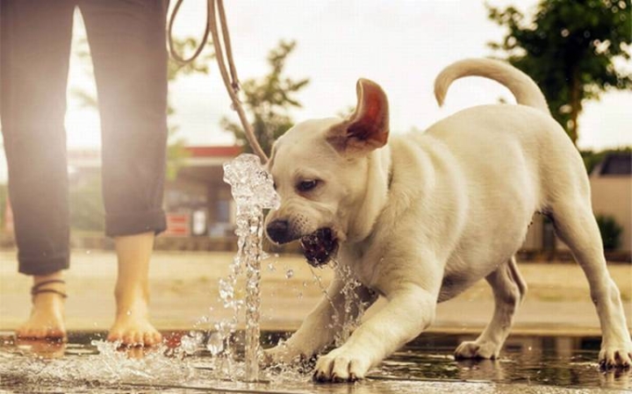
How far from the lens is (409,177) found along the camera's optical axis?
138 inches

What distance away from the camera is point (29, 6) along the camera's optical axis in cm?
492

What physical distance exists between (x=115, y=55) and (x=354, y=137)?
1.83 m

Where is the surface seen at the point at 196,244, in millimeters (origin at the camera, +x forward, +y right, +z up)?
(23328, -2669, -1056)

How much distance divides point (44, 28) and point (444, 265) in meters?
2.40

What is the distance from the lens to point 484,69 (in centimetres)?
441

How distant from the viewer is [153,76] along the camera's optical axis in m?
4.86

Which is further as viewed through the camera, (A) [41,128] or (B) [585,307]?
(B) [585,307]

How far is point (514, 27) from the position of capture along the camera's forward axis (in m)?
25.4

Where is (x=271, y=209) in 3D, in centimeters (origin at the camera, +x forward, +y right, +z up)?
(325, -14, -4)

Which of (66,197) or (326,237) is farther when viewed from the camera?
(66,197)

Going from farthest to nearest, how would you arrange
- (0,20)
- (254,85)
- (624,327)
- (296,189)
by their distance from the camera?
(254,85)
(0,20)
(624,327)
(296,189)

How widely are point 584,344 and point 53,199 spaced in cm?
269

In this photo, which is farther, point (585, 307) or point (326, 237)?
point (585, 307)

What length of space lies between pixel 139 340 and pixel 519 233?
1.76 meters

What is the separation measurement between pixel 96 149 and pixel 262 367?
3089 centimetres

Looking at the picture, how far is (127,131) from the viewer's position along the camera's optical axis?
4.84m

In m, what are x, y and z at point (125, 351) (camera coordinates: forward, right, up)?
(4.27, -0.77, -0.63)

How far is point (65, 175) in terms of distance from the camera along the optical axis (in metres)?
5.16

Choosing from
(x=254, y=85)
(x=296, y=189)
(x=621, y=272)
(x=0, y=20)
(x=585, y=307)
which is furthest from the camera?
(x=254, y=85)

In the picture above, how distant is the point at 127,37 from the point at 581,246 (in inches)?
86.8

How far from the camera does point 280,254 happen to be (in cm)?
2125

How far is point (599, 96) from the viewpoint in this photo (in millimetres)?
25078
